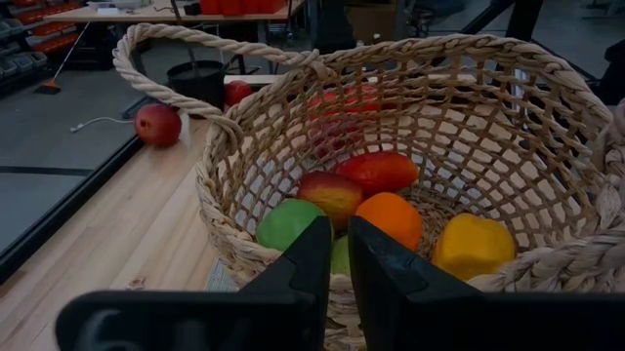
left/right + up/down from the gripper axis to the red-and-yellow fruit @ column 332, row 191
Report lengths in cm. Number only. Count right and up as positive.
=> [0.7, -6.7]
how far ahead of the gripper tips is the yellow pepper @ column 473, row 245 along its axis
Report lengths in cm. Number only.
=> 15.6
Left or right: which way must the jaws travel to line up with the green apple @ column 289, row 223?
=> left
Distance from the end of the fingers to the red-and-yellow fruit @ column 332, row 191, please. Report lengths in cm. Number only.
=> 21.5
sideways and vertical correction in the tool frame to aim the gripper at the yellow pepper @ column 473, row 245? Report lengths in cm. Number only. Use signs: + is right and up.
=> [13.5, -10.1]
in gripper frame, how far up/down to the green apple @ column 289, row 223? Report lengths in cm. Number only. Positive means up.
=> -8.8
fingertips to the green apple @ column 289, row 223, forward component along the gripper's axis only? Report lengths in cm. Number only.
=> 17.3
